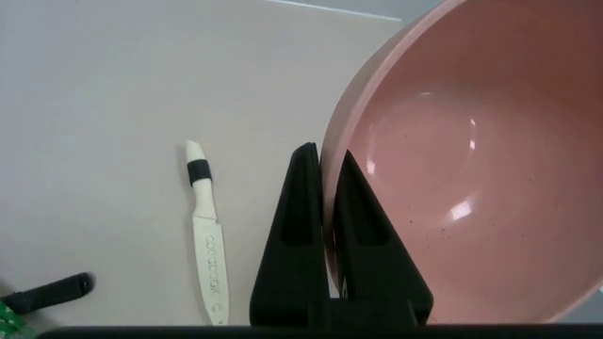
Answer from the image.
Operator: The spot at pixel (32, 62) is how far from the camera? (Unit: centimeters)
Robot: 35.0 cm
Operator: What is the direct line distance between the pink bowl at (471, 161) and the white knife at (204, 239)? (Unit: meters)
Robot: 0.231 m
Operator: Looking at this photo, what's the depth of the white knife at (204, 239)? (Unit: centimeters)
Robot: 28.8 cm
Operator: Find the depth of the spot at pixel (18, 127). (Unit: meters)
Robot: 0.298 m
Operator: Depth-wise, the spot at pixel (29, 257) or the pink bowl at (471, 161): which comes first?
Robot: the pink bowl at (471, 161)
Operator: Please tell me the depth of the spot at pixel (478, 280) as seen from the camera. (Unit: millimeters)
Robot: 145 mm
